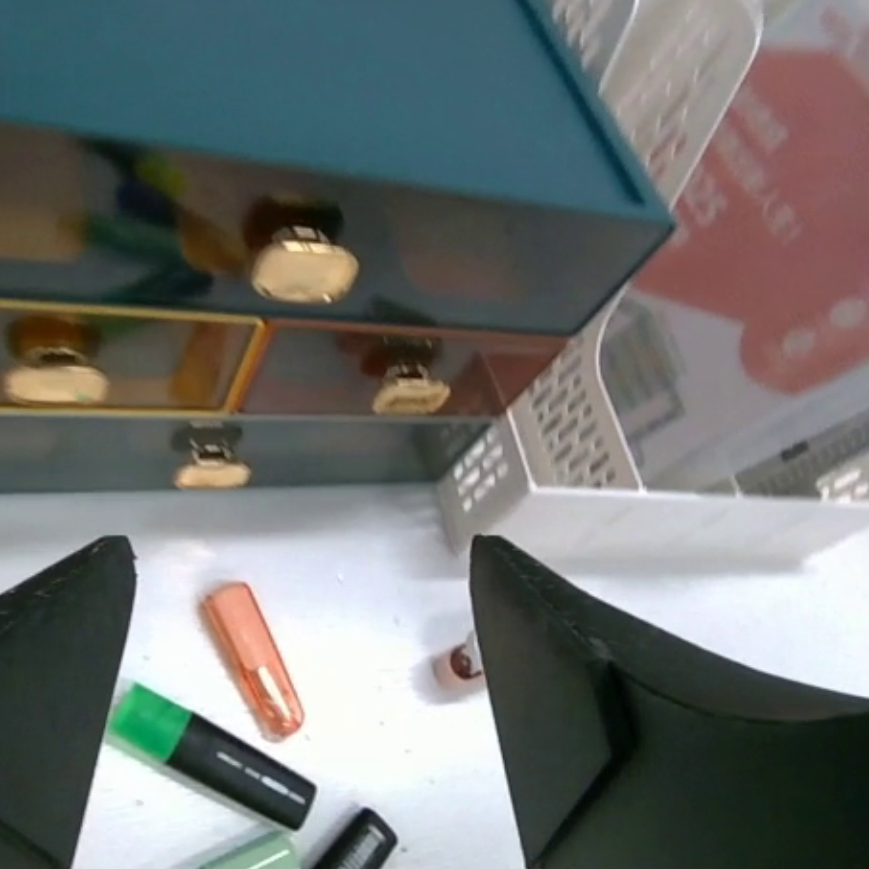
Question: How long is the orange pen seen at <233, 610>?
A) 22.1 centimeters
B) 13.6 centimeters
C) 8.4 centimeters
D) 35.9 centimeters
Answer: C)

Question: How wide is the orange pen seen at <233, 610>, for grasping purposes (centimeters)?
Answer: 2.5 centimeters.

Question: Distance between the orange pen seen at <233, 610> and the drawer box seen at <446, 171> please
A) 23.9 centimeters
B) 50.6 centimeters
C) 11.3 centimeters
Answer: A)

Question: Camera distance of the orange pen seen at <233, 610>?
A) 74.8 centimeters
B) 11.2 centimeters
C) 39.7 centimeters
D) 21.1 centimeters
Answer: C)

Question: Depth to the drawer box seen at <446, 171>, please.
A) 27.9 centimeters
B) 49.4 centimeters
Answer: A)

